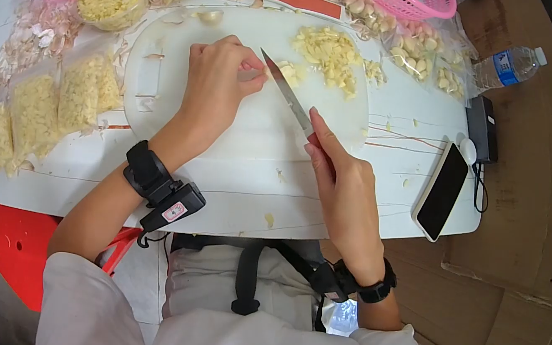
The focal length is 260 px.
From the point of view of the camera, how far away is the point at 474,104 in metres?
0.388

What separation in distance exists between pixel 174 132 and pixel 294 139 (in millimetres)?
147

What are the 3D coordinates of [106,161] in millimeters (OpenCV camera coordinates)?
(-201, -14, 256)

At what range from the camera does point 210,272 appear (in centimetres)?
37.5

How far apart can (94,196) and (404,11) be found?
508 mm

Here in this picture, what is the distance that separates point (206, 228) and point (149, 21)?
288mm

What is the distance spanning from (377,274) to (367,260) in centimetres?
2.7

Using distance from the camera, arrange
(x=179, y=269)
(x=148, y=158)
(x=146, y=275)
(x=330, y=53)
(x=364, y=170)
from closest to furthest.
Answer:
(x=148, y=158), (x=364, y=170), (x=330, y=53), (x=179, y=269), (x=146, y=275)

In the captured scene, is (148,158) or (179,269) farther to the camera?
(179,269)

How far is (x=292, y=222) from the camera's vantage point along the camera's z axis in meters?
0.305

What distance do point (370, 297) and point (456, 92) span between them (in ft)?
1.319

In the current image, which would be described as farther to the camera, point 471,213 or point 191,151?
point 471,213

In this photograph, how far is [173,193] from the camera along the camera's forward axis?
242mm

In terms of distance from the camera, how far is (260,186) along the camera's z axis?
0.989ft

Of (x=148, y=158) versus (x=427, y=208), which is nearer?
(x=148, y=158)

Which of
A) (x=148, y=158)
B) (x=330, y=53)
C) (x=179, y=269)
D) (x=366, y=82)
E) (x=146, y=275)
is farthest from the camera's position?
(x=146, y=275)

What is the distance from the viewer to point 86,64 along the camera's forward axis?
21.5 cm

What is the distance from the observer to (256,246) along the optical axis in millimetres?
401

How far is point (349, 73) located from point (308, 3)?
0.124 meters

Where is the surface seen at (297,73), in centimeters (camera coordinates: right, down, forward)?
(2.9, -12.7, 31.2)

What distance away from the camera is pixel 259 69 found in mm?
294

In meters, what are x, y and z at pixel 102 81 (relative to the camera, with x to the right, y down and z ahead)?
(-0.202, -0.111, 0.237)

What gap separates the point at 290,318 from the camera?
33.7 centimetres
